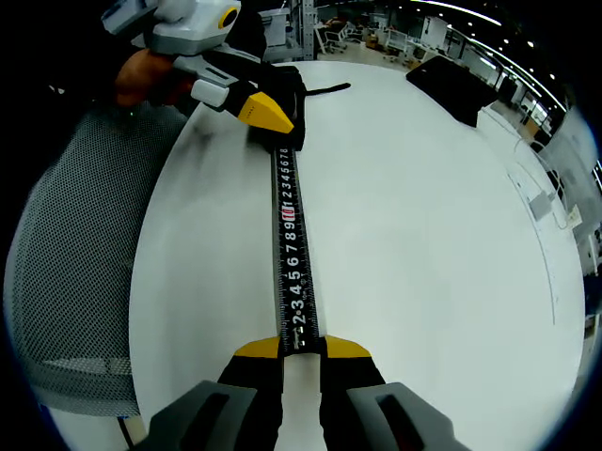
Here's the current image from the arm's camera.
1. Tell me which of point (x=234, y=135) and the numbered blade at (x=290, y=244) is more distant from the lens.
Point (x=234, y=135)
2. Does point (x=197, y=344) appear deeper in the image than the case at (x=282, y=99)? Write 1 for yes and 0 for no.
0
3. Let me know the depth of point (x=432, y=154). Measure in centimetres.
20.3 centimetres
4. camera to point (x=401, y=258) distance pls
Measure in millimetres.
149 millimetres
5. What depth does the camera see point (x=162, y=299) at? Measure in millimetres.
136 millimetres
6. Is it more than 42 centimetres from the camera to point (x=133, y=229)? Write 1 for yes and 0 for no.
0
